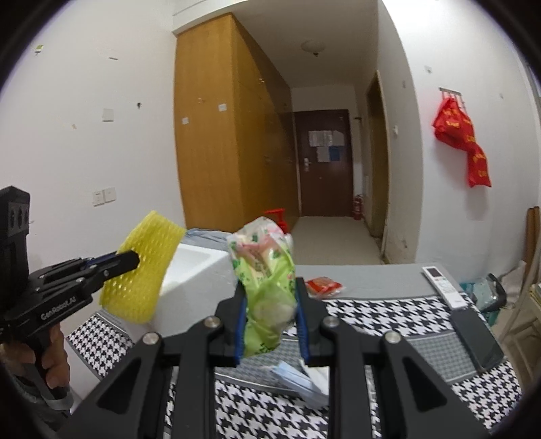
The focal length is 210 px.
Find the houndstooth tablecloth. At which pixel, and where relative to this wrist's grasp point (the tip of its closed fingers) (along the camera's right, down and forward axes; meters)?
(388, 314), offset (0.238, 0.135, 0.218)

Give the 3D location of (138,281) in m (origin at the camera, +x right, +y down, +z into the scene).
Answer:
(-0.131, 0.051, 0.170)

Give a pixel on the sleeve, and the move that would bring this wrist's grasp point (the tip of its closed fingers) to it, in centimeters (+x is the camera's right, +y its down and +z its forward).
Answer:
(142,266), offset (-12.8, 0.0, 4.5)

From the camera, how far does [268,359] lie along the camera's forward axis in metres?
0.291

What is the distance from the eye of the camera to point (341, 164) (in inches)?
139.74

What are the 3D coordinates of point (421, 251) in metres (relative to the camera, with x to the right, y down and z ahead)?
(1.031, 0.146, 1.147)

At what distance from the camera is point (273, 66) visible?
222.0 cm

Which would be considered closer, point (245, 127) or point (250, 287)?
point (250, 287)

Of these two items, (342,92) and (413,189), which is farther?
(342,92)

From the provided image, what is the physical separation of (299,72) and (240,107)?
2056mm

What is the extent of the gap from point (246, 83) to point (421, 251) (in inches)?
76.44

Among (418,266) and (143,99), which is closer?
(418,266)

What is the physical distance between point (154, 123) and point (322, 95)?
320.3 cm

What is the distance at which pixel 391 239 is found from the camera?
1805mm

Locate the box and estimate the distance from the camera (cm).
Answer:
[192, 274], 26.3 cm

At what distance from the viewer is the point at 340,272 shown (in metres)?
0.537

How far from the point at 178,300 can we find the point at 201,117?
1588mm

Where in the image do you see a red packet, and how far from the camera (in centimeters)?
(322, 285), 44.7 centimeters

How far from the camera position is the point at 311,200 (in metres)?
3.916

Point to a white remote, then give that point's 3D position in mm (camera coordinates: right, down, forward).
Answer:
[443,287], at (407, 136, 348)

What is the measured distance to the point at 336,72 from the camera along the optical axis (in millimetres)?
2523

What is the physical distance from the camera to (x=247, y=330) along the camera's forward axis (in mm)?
96

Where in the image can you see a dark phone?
[477,337]
